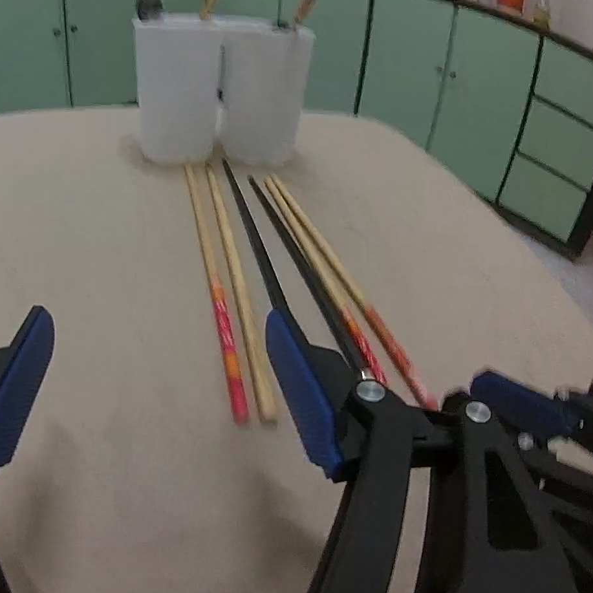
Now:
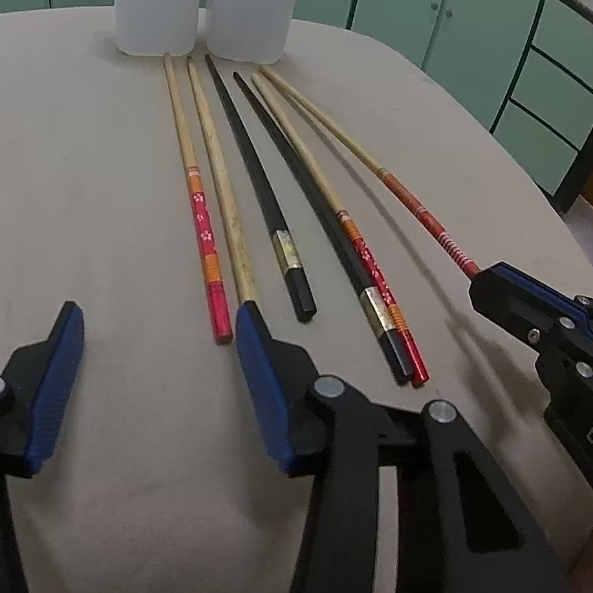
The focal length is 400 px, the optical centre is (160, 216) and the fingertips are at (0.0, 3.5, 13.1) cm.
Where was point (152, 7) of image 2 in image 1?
[175, 118]
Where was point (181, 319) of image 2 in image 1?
[207, 408]
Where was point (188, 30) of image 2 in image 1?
[206, 134]
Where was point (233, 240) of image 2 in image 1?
[250, 342]
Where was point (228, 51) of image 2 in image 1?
[243, 152]
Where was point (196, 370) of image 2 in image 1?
[219, 447]
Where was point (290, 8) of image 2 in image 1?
[299, 106]
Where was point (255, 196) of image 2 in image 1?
[270, 302]
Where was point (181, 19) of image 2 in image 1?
[200, 126]
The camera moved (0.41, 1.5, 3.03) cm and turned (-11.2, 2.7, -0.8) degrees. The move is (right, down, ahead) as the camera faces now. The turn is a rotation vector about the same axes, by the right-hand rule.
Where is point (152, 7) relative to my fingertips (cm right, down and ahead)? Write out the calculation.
Same point in image 1: (175, 118)
Lens distortion: too large to triangulate
Estimated depth ≈ 27.1 cm
Right of the camera ≈ -0.6 cm
Down from the camera ≈ -15.7 cm
From the fingertips = (right, down, depth) − fingertips = (-0.6, -15.7, 27.1) − (0.0, 3.5, 13.1) = (-0.6, -19.2, 14.0) cm
If I closed now, would that point be between the fingertips? no
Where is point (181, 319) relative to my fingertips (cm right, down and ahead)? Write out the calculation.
Same point in image 1: (207, 408)
Lens distortion: too large to triangulate
Estimated depth ≈ 13.5 cm
Right of the camera = (x − centre x) × depth ÷ focal length = (181 − 160) × 13.5 ÷ 400 = 0.7 cm
Down from the camera = (y − centre y) × depth ÷ focal length = (319 − 216) × 13.5 ÷ 400 = 3.5 cm
From the fingertips = (right, down, depth) − fingertips = (0.7, 3.5, 13.5) − (0.0, 3.5, 13.1) = (0.7, 0.0, 0.4) cm
If I closed now, would that point be between the fingertips? yes
